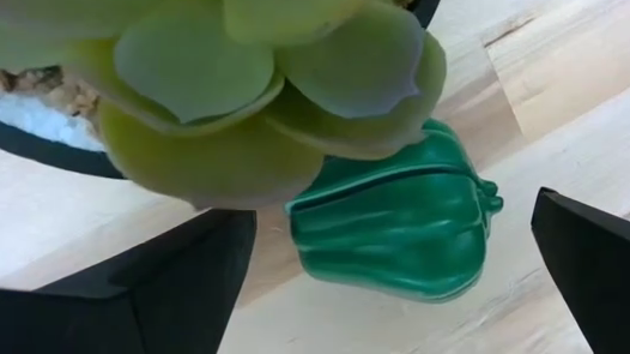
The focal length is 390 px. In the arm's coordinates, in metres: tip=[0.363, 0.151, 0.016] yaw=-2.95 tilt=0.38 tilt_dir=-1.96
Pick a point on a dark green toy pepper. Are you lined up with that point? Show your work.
Dark green toy pepper: at (391, 220)
Where the gripper would land: (391, 209)
Error right in the picture ≈ -0.005 m
Error up in the picture ≈ 0.001 m
Picture right, in the arm's axes = (cos(yaw), sin(yaw)) = (cos(-2.95), sin(-2.95)) = (-0.982, -0.190)
Picture up, in the arm's axes = (-sin(yaw), cos(yaw)) = (0.190, -0.982)
Move = error right · picture right + error up · picture up = -0.005 · (-0.982, -0.190) + 0.001 · (0.190, -0.982) = (0.005, 0.000) m
Goal = tip + move = (0.363, 0.151) + (0.005, 0.000) = (0.368, 0.151) m
Length of the move = √(0.005² + 0.000²) = 0.005 m
Lined up (within 0.02 m)? 0.005 < 0.02, so yes
